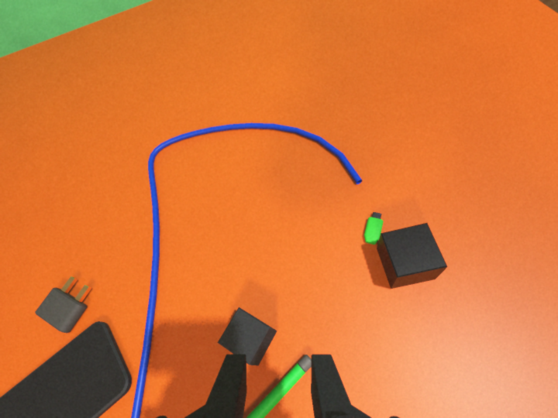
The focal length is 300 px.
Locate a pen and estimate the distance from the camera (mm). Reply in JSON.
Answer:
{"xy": [281, 388], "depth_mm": 232}

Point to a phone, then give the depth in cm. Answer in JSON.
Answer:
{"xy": [73, 380], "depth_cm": 26.6}

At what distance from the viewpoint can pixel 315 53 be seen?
421mm

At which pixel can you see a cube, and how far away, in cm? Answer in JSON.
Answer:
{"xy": [247, 337], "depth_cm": 23.4}

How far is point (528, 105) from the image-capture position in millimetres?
318

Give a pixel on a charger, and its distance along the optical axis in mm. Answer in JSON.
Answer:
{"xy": [63, 306], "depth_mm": 295}

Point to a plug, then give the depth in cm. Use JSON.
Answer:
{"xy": [373, 228], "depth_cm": 28.1}

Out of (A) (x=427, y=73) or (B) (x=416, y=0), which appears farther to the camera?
(B) (x=416, y=0)

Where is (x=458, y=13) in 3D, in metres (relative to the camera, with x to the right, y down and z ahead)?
(0.238, -0.260, 0.405)

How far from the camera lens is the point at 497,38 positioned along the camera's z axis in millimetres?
371

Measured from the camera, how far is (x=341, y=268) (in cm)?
27.6

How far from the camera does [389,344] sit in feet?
0.79

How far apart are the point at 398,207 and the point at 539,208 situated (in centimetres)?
11.6

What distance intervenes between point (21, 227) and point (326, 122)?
0.39 m

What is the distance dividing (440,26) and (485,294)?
0.35m

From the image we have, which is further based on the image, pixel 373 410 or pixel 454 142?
pixel 454 142

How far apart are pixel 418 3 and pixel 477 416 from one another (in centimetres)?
48.9

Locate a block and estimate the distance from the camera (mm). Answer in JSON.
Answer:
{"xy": [410, 255], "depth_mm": 233}

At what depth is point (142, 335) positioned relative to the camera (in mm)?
281

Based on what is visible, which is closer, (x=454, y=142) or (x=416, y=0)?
(x=454, y=142)

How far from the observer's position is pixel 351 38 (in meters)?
0.42

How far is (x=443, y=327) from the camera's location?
23.9 centimetres

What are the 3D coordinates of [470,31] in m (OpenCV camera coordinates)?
(0.242, -0.225, 0.385)
